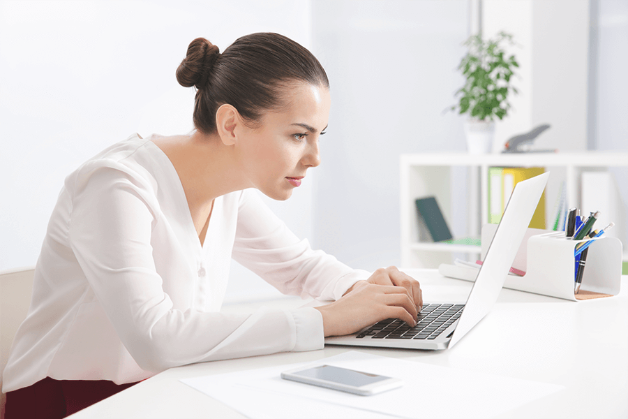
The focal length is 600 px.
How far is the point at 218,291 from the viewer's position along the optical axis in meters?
1.37

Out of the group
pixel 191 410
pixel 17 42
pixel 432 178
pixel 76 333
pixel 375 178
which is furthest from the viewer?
pixel 375 178

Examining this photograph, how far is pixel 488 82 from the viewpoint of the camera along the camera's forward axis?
10.0ft

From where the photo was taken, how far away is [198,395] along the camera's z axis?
0.76 m

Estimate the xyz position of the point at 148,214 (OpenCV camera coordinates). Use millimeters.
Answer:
(-289, 9, 1056)

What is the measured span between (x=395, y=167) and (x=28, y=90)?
2273 millimetres

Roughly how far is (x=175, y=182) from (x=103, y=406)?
0.55m

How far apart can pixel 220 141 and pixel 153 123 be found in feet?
6.57

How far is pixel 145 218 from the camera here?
1040mm

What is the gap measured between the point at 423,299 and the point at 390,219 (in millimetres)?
2814

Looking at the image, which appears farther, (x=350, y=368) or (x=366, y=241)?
(x=366, y=241)

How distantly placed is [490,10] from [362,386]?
3524mm

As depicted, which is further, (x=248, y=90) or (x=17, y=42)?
(x=17, y=42)

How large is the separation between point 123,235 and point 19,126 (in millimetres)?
2034

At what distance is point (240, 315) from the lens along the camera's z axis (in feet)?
3.15

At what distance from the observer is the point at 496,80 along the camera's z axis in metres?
3.11

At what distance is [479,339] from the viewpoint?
3.29 feet

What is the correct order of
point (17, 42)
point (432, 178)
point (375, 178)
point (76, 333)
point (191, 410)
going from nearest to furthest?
point (191, 410) < point (76, 333) < point (17, 42) < point (432, 178) < point (375, 178)

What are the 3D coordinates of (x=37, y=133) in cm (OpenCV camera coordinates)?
(-127, -35, 276)

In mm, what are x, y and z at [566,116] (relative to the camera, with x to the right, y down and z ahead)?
(1484, -542, 3537)

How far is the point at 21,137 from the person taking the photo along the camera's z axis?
2.71 m

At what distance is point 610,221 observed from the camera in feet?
9.09

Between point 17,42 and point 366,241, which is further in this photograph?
point 366,241
